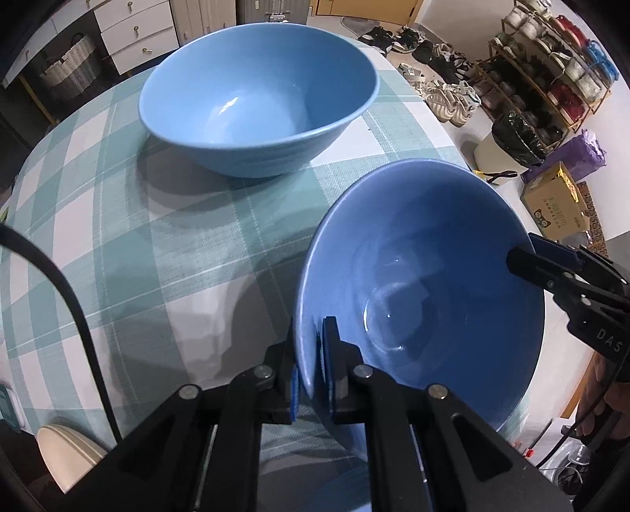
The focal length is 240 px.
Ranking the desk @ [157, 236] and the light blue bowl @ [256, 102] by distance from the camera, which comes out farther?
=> the light blue bowl
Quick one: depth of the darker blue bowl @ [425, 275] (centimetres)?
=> 17 centimetres
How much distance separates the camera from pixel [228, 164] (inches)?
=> 5 inches
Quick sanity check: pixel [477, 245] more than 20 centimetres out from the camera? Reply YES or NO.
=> NO
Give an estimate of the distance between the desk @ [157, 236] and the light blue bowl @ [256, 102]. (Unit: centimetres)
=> 16 centimetres
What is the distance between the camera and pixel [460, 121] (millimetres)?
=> 831 millimetres
